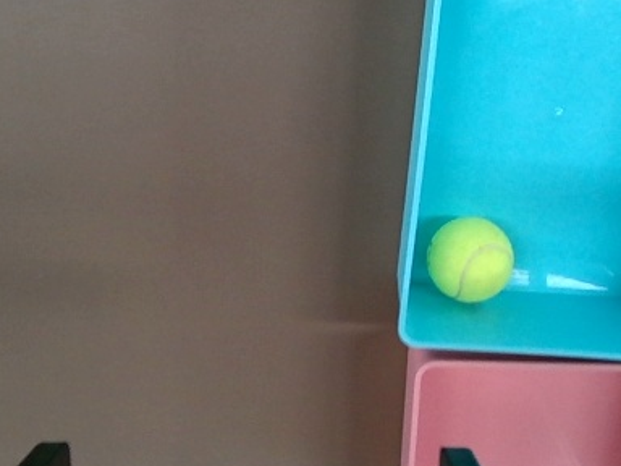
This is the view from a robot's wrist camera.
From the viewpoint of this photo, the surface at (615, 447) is 57.2 cm away.
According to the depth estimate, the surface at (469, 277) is 46.5 cm from the camera.
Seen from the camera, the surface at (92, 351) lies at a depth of 55.7 cm.
